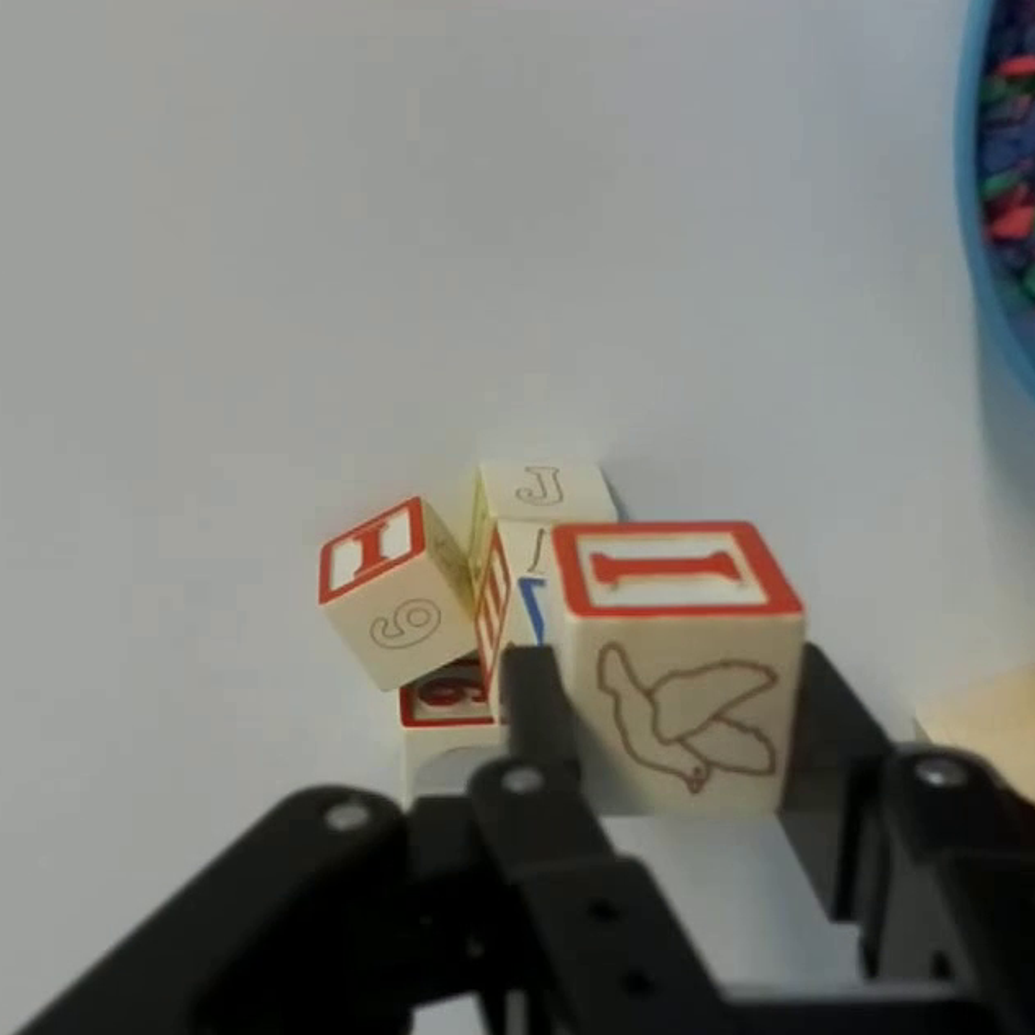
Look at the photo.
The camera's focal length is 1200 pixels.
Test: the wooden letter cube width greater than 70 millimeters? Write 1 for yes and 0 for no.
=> 0
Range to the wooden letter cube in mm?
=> 153
